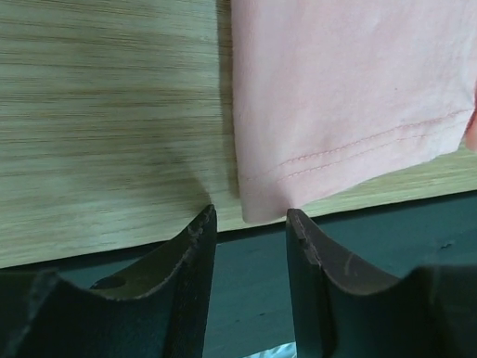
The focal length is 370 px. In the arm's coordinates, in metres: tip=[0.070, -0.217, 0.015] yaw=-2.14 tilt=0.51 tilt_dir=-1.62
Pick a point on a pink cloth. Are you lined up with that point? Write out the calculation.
Pink cloth: pixel (378, 57)
Where the gripper would land: (251, 214)
Error right in the picture ~ 0.054 m
Error up in the picture ~ 0.056 m
Picture right, in the arm's axes = (cos(yaw), sin(yaw)) = (cos(-2.14), sin(-2.14)) = (-0.539, -0.842)
Picture up, in the arm's axes = (-sin(yaw), cos(yaw)) = (0.842, -0.539)
Move = error right * picture right + error up * picture up = 0.054 * (-0.539, -0.842) + 0.056 * (0.842, -0.539) = (0.018, -0.076) m
New position = tip + move = (0.070, -0.217) + (0.018, -0.076) = (0.088, -0.293) m
Length of the move = sqrt(0.018**2 + (-0.076)**2) = 0.078 m
Lined up (within 0.02 m)? 0.078 >= 0.02, so no
